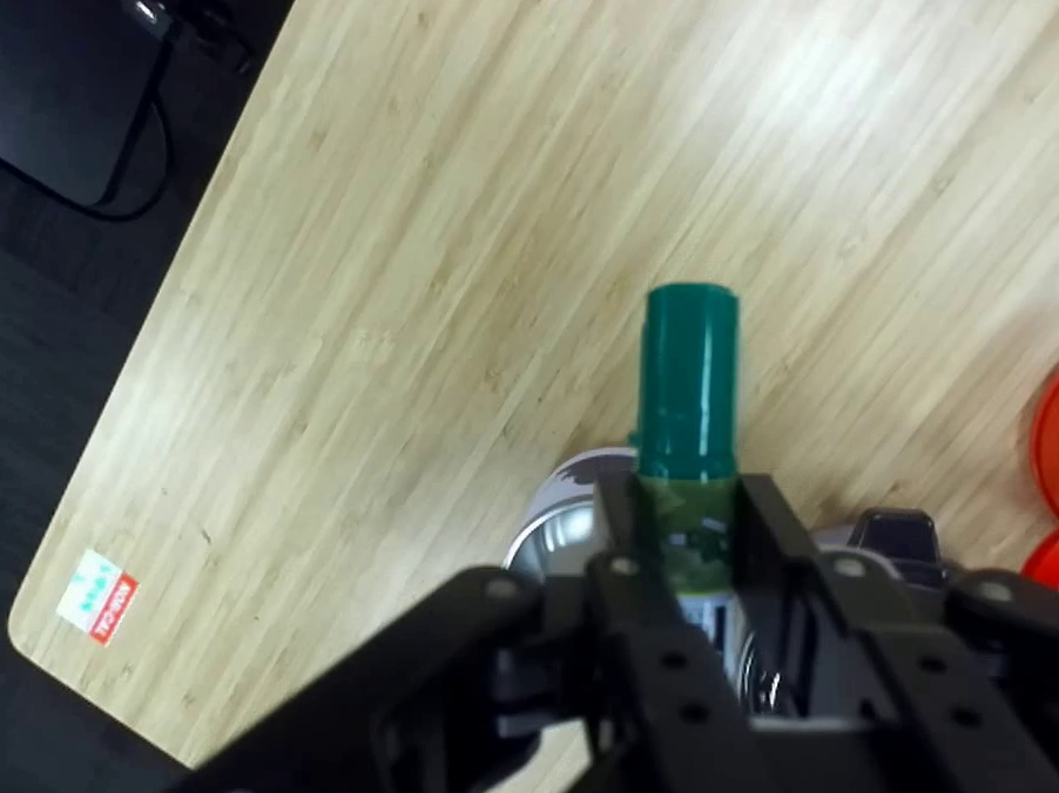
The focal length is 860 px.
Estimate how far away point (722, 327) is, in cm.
16.0
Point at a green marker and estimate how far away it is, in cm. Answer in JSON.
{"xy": [687, 377], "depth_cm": 15.7}
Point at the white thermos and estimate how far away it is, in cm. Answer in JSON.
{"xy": [554, 493], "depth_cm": 35.7}
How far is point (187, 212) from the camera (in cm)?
135.7
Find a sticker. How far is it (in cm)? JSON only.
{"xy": [99, 597], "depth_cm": 50.3}
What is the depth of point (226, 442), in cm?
46.6
